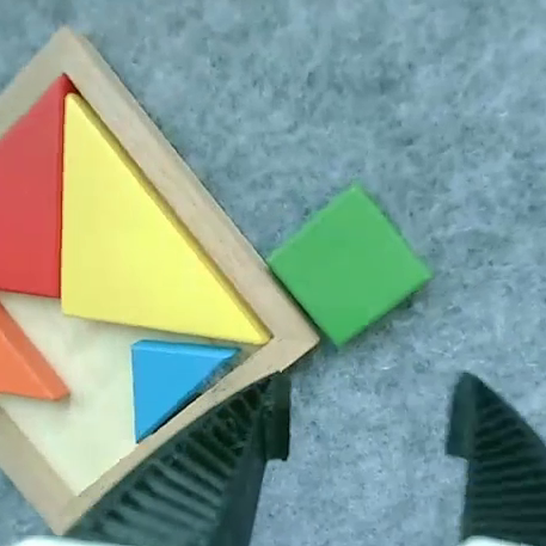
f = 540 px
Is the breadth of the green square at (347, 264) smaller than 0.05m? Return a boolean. True
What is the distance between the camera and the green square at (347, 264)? 15.8cm.
